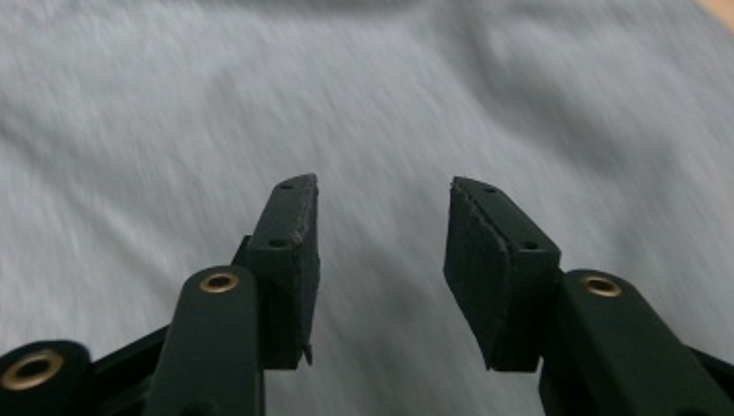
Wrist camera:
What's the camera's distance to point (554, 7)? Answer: Approximately 19.3 cm.
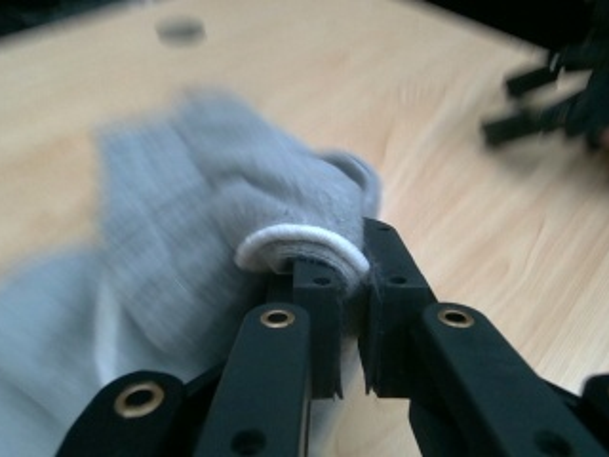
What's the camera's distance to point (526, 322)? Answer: Approximately 23.4 cm.
